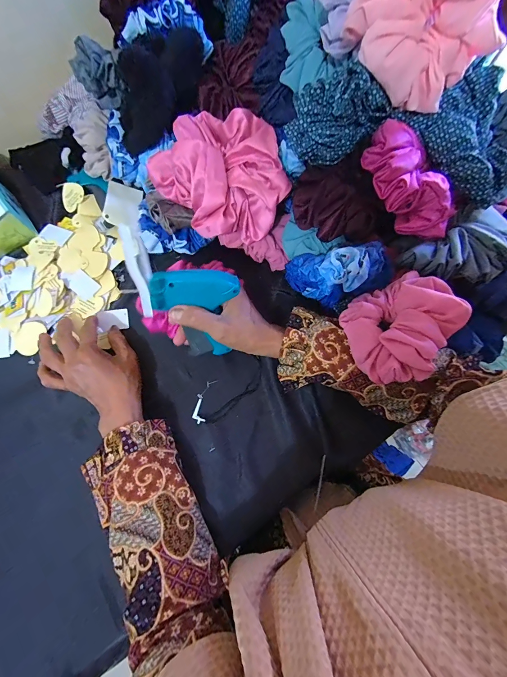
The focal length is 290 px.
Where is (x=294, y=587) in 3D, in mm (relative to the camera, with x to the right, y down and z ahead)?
(33, 201, 233)

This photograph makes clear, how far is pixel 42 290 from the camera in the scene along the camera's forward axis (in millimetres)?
408

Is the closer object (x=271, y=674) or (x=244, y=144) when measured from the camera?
(x=271, y=674)

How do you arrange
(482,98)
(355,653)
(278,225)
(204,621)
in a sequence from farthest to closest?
(278,225) > (482,98) > (204,621) > (355,653)

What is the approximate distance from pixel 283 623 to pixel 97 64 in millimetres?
656

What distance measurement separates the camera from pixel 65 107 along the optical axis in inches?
19.58

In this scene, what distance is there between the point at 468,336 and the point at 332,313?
170 millimetres

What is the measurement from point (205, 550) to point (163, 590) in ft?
0.170

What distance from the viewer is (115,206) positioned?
16.96 inches

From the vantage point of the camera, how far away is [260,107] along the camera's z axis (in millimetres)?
392

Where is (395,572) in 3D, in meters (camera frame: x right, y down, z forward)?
(0.102, 0.168, 0.207)

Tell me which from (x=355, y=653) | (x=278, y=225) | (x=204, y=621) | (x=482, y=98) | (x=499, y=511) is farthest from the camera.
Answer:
(x=278, y=225)

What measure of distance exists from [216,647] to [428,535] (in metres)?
0.192

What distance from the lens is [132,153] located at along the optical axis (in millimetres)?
425

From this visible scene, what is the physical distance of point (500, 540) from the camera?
179 mm

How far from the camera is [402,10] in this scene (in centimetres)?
24.7

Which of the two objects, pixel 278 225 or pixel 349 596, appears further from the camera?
pixel 278 225

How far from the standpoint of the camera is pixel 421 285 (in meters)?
0.300

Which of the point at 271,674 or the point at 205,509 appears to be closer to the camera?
the point at 271,674

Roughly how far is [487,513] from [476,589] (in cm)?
5.2

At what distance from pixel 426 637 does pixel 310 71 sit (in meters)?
0.513

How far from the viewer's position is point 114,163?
434mm

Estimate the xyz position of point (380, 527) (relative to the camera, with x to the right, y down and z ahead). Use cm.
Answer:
(11.0, 16.4, 25.0)
